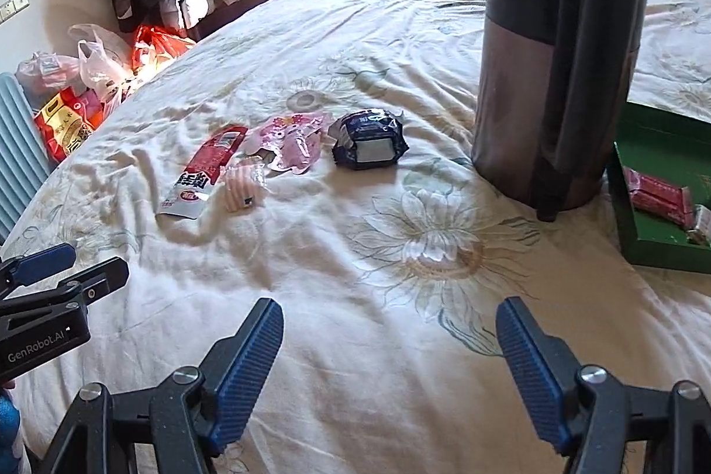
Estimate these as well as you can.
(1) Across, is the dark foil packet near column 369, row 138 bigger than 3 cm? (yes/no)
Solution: yes
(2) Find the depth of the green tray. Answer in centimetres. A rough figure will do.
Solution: 34
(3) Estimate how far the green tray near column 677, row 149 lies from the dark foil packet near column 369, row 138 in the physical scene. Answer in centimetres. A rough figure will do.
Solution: 38
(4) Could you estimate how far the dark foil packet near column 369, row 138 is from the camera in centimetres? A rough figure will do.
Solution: 33
